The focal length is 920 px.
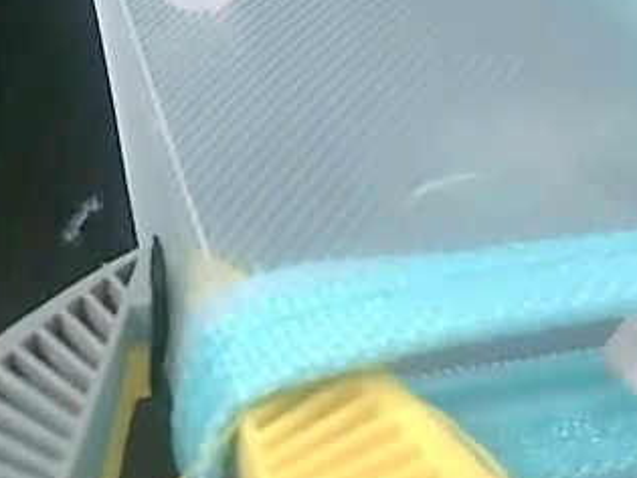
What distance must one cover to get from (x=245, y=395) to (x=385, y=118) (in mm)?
110

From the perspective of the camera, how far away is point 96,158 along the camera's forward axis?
0.28 meters

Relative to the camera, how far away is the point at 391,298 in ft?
0.35

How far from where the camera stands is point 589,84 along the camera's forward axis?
21.0 centimetres

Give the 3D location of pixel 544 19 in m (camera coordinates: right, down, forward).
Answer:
(0.054, -0.053, 0.221)

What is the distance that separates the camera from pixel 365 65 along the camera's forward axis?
209 millimetres

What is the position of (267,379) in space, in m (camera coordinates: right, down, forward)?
(-0.006, 0.015, 0.101)

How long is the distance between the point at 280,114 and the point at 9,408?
0.361ft

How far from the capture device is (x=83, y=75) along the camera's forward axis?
275 mm

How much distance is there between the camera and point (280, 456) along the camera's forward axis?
9.6cm

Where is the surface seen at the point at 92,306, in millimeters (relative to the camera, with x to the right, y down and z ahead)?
(-30, 9, 120)

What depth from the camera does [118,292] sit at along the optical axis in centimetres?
12.5

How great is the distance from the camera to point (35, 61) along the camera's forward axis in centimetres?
27.4

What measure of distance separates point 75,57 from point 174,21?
7.4 cm

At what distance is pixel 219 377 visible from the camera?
4.05 inches

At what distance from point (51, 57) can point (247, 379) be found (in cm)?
20.1
